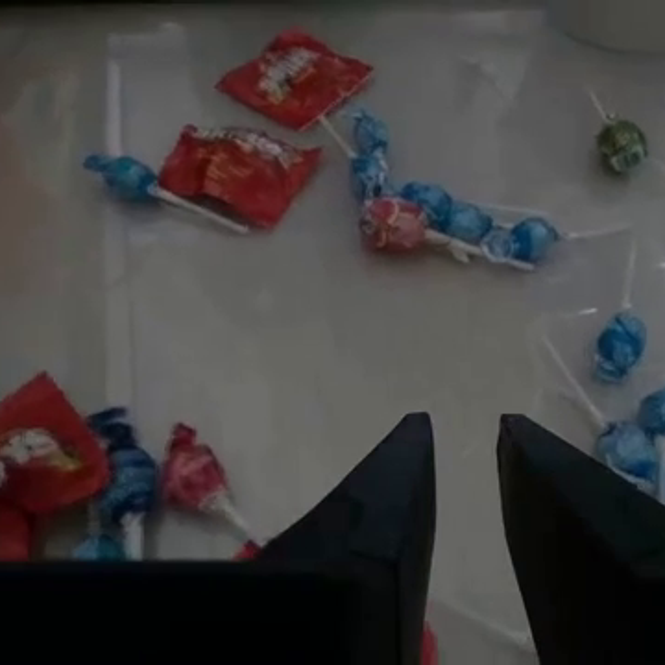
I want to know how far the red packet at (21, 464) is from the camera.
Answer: 7.4 inches
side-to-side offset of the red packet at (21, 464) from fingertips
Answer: Left: 5.3 inches
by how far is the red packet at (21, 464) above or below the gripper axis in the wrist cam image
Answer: Down: 1.9 inches
